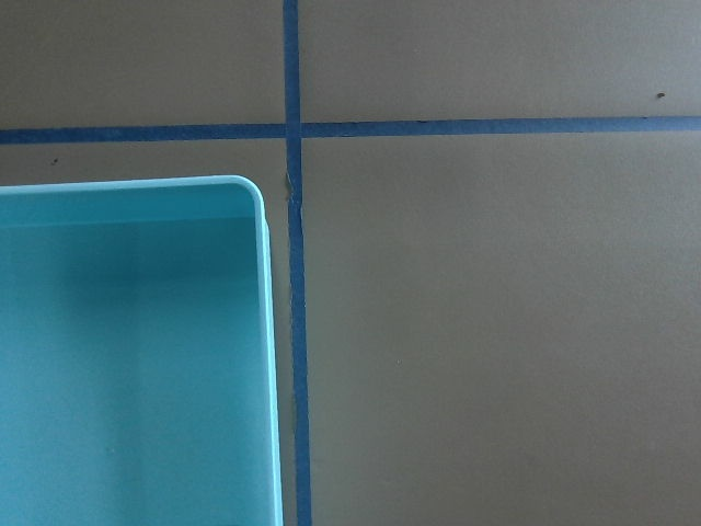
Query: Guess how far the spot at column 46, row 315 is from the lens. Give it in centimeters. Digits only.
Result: 33.8
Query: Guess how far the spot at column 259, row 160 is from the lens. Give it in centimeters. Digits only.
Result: 34.6
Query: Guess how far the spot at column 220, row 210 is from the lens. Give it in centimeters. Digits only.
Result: 32.3
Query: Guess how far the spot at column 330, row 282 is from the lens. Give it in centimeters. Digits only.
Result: 34.9
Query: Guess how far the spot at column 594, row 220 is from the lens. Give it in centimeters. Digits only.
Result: 35.8
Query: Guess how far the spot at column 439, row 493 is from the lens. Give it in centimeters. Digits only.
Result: 35.4
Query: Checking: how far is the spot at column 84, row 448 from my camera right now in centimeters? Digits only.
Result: 34.0
